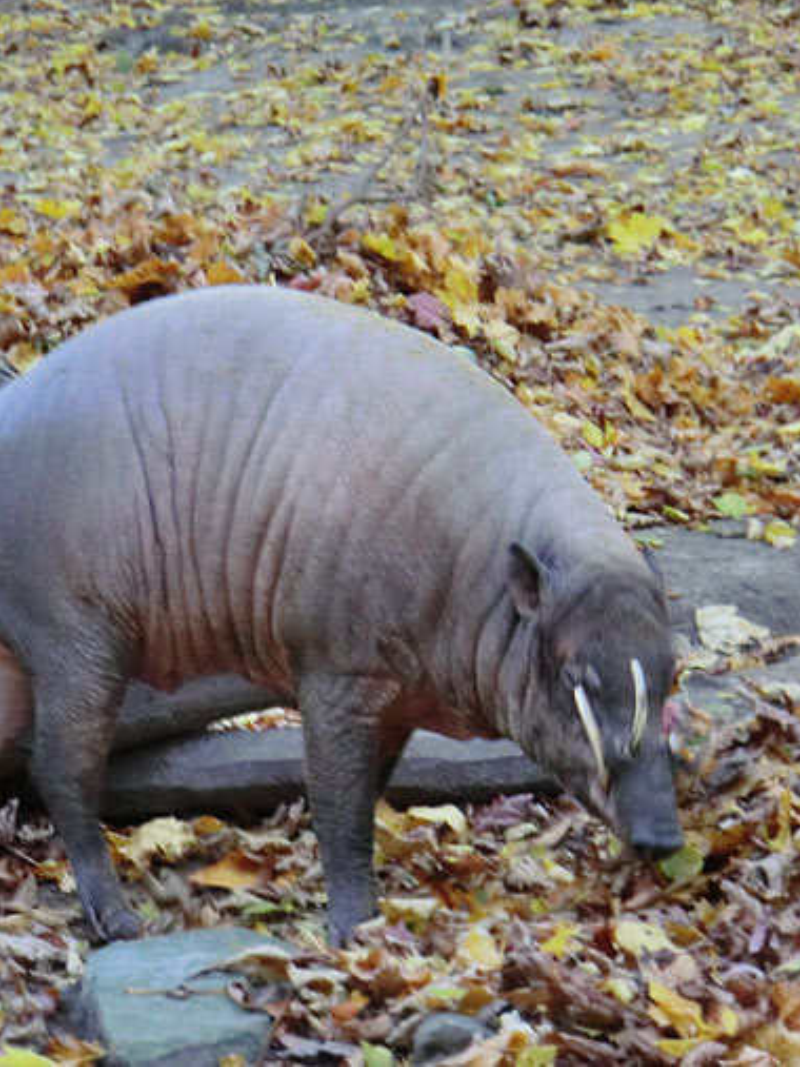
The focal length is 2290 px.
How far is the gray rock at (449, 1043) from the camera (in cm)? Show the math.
Endpoints: (410, 1057), (489, 1030)
Real size ≈ 13.1 cm
Size in pixels = sqrt((489 - 410)^2 + (1057 - 1030)^2) = 83 px
Distance from the camera = focal length * real size / size in pixels = 2290 * 13.1 / 83 = 361.4 cm
